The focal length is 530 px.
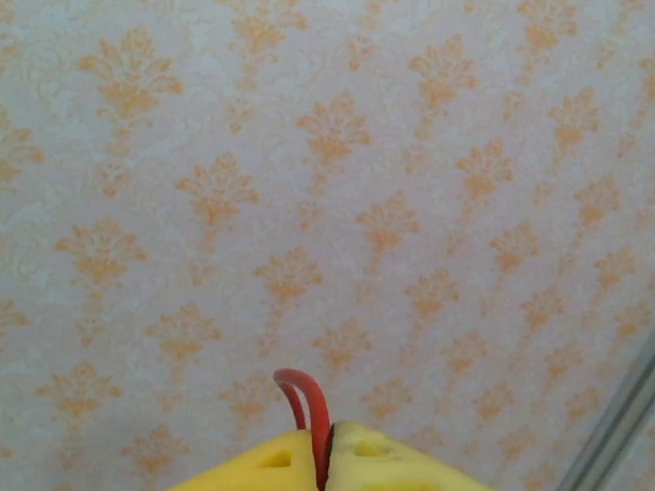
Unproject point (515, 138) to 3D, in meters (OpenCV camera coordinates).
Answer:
(0.159, -0.090, 0.445)

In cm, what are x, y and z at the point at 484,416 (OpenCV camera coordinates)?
(18.0, 19.6, 59.3)

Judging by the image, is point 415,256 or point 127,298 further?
point 415,256

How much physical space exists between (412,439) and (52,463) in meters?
0.353

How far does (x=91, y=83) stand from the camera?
0.321 meters

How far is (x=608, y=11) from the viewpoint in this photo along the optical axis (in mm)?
425

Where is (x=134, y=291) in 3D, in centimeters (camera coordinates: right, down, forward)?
(-14.3, 3.4, 38.6)

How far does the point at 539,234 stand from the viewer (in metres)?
0.501

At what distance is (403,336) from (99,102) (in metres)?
0.327

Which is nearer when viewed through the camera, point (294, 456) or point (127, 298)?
point (294, 456)

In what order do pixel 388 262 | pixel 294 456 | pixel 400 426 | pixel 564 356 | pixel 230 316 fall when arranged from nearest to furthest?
pixel 294 456 < pixel 230 316 < pixel 388 262 < pixel 400 426 < pixel 564 356

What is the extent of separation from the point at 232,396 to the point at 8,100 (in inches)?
11.25

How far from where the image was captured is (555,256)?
1.708ft

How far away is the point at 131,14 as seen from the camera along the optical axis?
0.313m

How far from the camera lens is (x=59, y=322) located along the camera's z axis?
1.235 ft

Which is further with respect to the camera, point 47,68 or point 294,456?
point 47,68

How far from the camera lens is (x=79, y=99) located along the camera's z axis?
32.2cm

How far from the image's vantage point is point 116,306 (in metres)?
0.386

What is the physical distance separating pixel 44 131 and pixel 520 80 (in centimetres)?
35.0

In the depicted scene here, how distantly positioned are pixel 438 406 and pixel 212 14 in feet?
1.427

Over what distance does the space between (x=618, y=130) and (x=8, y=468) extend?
0.598 meters

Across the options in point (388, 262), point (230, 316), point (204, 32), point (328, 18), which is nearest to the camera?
point (204, 32)

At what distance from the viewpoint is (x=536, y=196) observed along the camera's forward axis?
1.576ft
